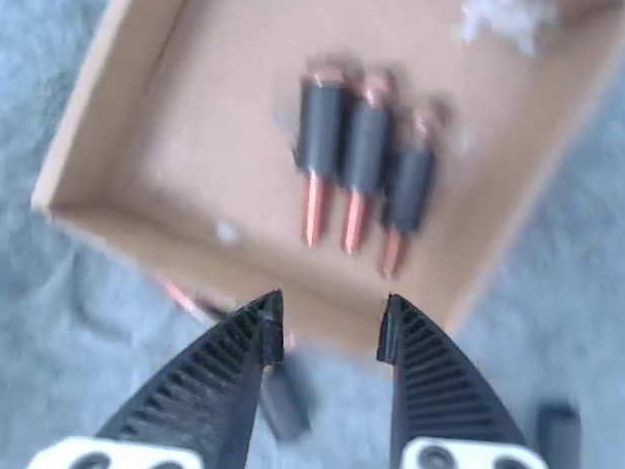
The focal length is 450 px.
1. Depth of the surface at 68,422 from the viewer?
The range from the camera to the surface at 68,422 is 0.212 m.
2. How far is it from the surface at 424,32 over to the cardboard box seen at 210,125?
Going straight from the surface at 424,32 to the cardboard box seen at 210,125 covers 0.099 m.
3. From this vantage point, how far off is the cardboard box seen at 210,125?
The estimated depth of the cardboard box seen at 210,125 from the camera is 0.196 m.
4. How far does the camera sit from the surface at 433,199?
The estimated depth of the surface at 433,199 from the camera is 0.199 m.
